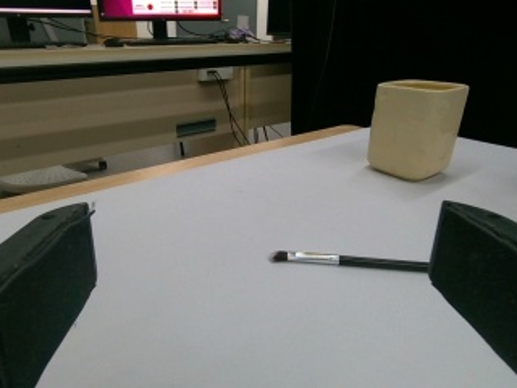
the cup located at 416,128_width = 10.0 centimetres
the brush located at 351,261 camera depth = 27.7 centimetres
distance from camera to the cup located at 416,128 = 40.0 centimetres
